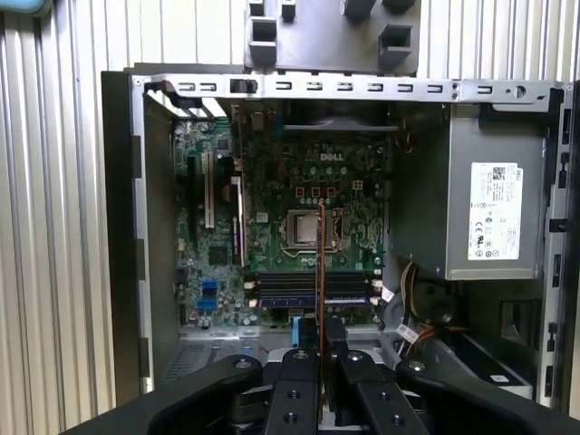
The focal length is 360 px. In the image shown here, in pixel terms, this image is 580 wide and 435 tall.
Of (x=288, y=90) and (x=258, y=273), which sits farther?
(x=258, y=273)

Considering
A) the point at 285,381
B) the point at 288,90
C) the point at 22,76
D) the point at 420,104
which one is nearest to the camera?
the point at 285,381

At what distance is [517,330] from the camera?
298 millimetres

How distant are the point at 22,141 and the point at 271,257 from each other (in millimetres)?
323

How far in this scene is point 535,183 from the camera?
28.4 cm

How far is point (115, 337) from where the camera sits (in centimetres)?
26.9

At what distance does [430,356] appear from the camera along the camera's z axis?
1.323 feet

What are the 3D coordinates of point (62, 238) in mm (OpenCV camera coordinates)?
(-275, 21, 427)

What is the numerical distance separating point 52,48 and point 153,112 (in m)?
0.181

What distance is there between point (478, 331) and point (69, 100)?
53.9 cm

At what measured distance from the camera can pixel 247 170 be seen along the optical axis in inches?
16.36

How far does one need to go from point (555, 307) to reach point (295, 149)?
0.945 ft

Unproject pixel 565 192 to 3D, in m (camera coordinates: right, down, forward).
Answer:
(0.214, -0.022, 0.275)

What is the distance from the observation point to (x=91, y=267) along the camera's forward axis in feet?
1.414

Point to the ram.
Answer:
(321, 263)

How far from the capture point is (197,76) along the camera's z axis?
25.2 cm

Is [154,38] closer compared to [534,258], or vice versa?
[534,258]

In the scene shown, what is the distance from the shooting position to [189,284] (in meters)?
0.423
